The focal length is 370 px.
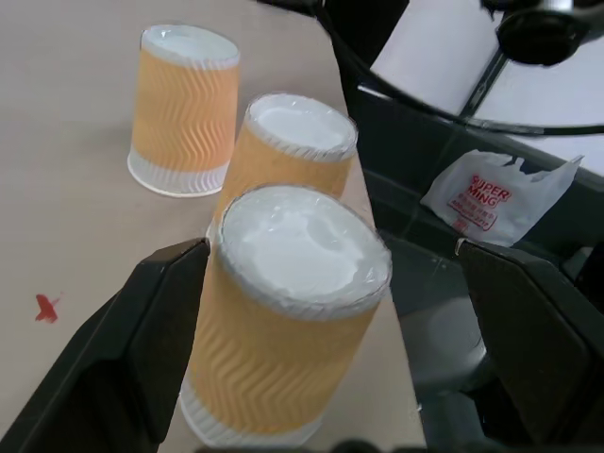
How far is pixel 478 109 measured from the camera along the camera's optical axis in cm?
106.3

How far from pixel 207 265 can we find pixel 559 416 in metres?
0.088

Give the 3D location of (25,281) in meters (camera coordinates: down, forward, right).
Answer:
(0.024, 0.164, -0.123)

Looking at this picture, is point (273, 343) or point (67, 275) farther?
point (67, 275)

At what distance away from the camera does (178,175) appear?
0.224 m

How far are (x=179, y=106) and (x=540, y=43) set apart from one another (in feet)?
0.912

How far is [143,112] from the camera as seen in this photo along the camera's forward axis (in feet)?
0.676

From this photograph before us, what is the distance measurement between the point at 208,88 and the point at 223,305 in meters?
0.139

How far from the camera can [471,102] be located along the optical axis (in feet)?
3.469

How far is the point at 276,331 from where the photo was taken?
0.099 metres

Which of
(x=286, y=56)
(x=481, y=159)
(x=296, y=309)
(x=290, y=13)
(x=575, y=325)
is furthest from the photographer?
(x=481, y=159)

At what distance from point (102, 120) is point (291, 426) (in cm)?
24.7

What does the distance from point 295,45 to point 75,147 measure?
1.221 ft

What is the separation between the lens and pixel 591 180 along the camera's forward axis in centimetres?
101.1

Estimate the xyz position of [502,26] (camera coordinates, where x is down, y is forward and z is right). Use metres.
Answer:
(-0.169, 0.307, 0.168)

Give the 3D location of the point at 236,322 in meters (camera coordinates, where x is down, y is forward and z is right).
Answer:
(0.026, 0.103, -0.018)

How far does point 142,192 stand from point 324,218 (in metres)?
0.151

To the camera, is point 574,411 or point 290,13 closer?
point 574,411

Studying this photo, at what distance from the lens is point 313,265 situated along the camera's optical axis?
103 mm

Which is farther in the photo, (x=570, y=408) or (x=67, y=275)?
(x=67, y=275)

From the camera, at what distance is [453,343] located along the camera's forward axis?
1.111ft

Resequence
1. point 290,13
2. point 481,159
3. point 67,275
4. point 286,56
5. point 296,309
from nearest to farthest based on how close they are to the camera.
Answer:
1. point 296,309
2. point 67,275
3. point 286,56
4. point 290,13
5. point 481,159

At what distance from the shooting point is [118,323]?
63mm
